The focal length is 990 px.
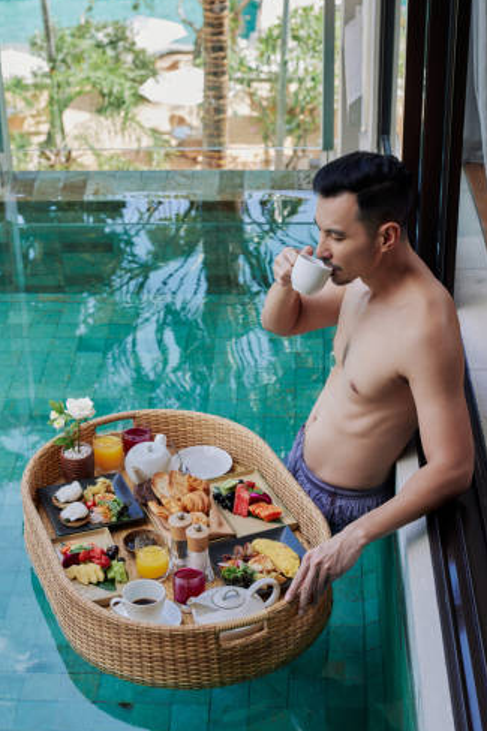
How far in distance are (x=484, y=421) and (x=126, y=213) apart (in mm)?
3629

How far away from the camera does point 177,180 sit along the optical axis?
6.28 m

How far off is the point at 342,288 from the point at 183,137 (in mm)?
4665

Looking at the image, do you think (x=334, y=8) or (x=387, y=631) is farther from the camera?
(x=334, y=8)

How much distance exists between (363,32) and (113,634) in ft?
13.4

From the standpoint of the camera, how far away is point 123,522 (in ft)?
9.55

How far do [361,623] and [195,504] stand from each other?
1.91ft

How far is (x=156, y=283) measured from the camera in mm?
5135

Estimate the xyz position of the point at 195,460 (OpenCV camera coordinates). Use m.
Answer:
(-0.15, 0.30, 3.16)

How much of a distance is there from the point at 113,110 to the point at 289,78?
1300 millimetres

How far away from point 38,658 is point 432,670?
4.08ft

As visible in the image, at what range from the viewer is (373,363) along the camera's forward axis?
2.52 m

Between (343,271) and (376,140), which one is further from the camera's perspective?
(376,140)

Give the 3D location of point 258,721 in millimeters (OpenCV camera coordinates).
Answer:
(38, 906, 2513)

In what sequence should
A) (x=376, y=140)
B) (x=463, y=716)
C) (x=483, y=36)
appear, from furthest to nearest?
(x=376, y=140), (x=483, y=36), (x=463, y=716)

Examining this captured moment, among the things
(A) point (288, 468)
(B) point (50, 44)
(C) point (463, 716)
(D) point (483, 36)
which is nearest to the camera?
(C) point (463, 716)

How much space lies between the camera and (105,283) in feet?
16.8

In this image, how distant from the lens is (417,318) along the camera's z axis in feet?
7.82

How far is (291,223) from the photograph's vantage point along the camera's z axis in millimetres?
5729

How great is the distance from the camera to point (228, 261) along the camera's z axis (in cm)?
536

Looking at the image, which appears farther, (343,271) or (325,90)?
(325,90)

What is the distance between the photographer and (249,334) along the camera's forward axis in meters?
4.63

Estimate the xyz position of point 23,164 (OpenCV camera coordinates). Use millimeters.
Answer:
(-1433, -1311, 6467)
